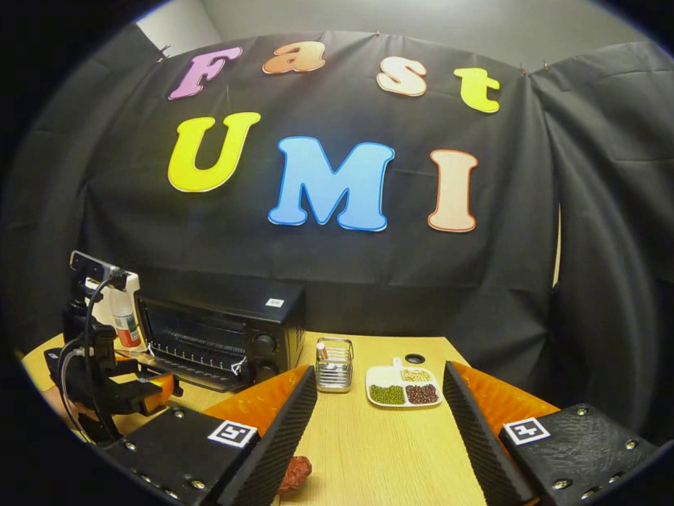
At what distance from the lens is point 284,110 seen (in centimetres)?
70.4

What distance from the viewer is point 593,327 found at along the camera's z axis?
45.3cm

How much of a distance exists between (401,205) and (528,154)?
556 millimetres

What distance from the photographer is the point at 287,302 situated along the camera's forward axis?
48.9cm

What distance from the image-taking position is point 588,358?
0.442 metres

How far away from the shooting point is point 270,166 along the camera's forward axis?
0.719 m

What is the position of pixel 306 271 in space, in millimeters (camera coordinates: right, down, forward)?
(-88, 58, 738)

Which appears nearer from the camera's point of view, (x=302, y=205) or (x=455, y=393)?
(x=455, y=393)

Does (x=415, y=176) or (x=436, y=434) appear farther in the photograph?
(x=415, y=176)

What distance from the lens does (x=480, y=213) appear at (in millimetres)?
711

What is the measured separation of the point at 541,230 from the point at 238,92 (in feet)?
3.910

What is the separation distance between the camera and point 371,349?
2.048ft

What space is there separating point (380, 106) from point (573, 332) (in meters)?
1.043

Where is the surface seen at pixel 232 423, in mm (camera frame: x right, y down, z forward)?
(-42, 69, 70)

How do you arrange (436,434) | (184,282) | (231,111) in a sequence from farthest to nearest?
(231,111), (184,282), (436,434)

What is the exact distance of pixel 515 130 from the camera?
689 millimetres

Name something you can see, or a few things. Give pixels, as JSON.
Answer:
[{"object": "oven", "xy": [222, 331]}, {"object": "food", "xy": [295, 474]}]

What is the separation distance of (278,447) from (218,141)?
89.1cm
